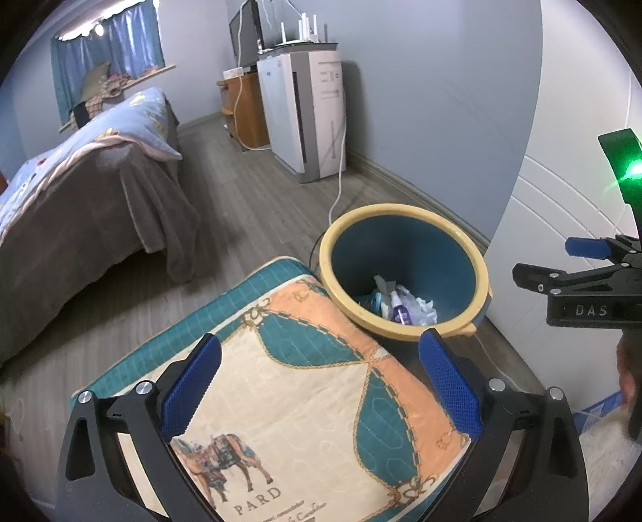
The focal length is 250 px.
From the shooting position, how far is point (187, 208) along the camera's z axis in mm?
725

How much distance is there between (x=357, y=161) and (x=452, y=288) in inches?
32.41

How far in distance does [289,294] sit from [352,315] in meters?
0.103

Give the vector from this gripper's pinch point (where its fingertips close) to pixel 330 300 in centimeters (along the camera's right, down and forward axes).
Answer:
(1.2, 1.3, 20.6)

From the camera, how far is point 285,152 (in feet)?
3.416

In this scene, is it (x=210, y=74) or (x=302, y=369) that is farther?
(x=210, y=74)

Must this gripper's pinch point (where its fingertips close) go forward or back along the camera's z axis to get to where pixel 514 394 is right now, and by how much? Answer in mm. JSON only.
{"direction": "back", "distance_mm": 77}

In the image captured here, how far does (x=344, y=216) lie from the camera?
0.402 m

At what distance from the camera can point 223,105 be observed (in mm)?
1447

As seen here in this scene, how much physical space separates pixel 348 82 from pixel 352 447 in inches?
45.01

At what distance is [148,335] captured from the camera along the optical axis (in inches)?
22.40

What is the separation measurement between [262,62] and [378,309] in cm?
109.1

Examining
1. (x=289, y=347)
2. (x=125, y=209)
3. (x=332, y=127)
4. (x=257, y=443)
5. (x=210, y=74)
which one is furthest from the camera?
(x=210, y=74)

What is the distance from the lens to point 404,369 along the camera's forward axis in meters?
0.265

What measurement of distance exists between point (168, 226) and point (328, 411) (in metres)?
0.639

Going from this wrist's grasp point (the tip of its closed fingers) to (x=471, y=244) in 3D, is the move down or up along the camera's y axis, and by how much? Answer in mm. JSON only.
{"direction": "up", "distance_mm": 69}

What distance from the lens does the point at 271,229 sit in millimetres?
835

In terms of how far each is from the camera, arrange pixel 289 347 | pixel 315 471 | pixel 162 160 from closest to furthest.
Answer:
pixel 315 471
pixel 289 347
pixel 162 160

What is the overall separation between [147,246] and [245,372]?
505 millimetres

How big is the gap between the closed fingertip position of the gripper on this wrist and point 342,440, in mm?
174

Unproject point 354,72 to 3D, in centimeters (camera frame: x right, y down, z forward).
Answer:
(13.3, -77.0, 76.0)

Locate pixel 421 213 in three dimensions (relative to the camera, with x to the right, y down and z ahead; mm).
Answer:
(179, -93, 413)

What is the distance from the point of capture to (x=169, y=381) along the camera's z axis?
68mm

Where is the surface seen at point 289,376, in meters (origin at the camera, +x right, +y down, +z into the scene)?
(-0.038, 0.131, 0.270)

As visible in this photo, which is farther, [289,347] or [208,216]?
[208,216]

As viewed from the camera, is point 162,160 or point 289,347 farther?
point 162,160

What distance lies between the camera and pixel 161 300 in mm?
652
